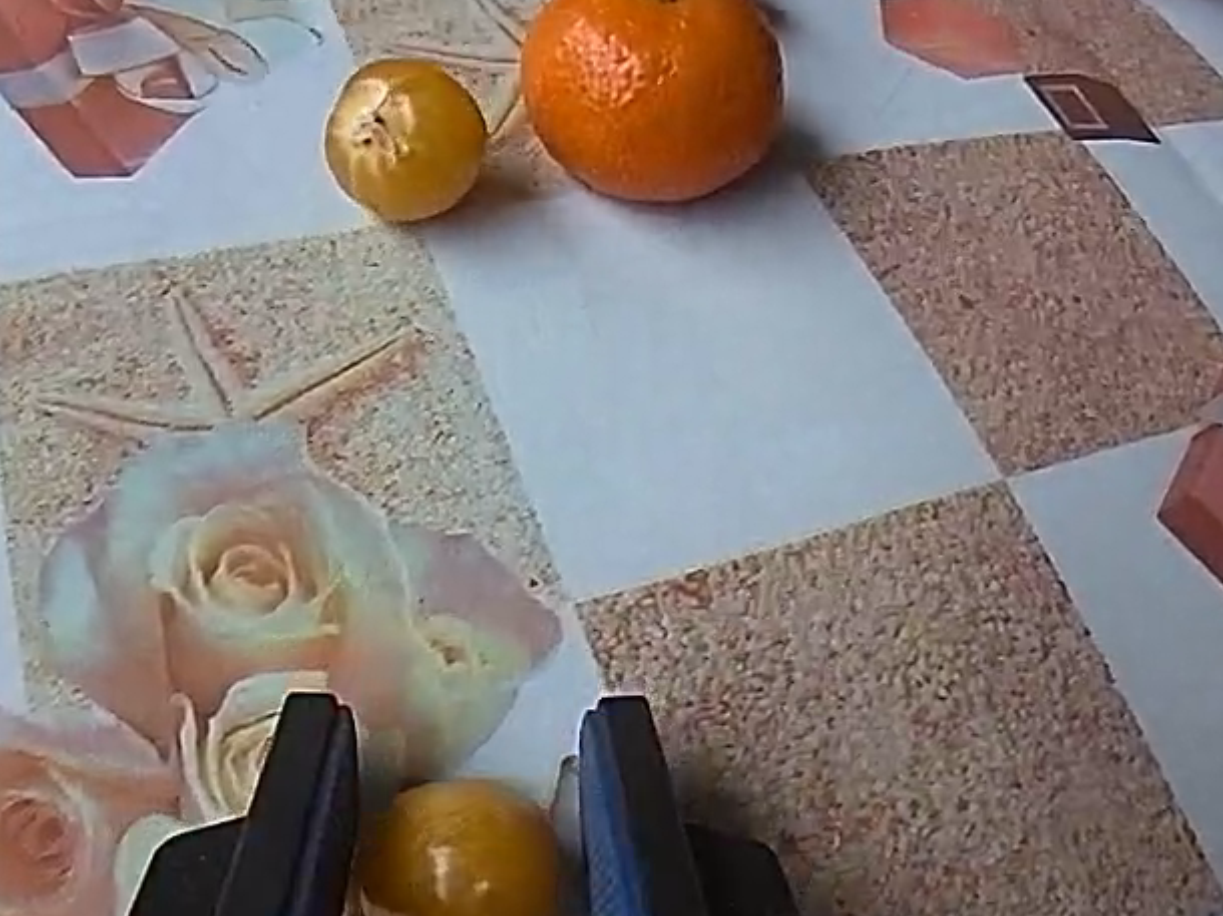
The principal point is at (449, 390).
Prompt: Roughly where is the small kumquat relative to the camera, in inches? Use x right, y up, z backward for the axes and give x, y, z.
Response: (0.0, -1.7, -4.4)

